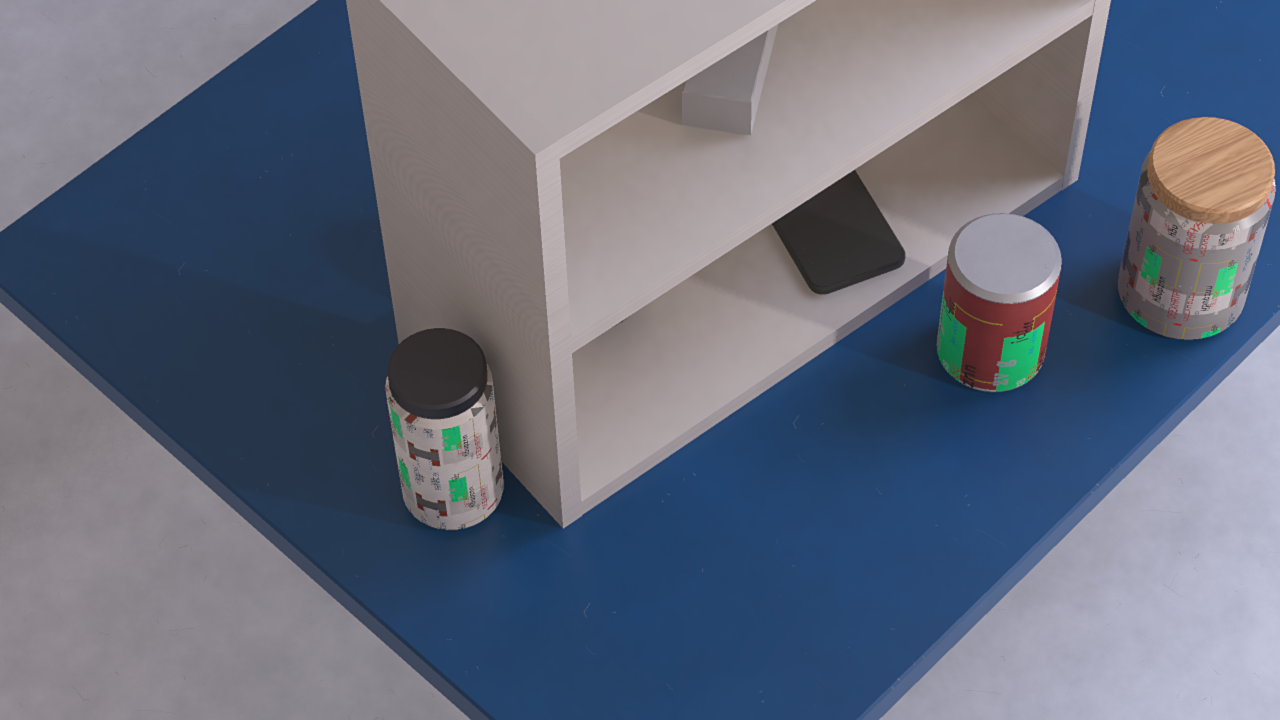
Q1. Let me know the depth of the jar near column 1196, row 228. I need it in m.
A1. 1.76 m

Q2. What's the distance from my viewpoint to point column 647, row 191? I need it in m.
A2. 1.69 m

Q3. What is the distance between the camera and the can near column 998, row 301? I need it in m.
A3. 1.75 m

Q4. is the camera less than 0.9 m away from point column 763, row 276
Reply YES or NO.
A4. NO

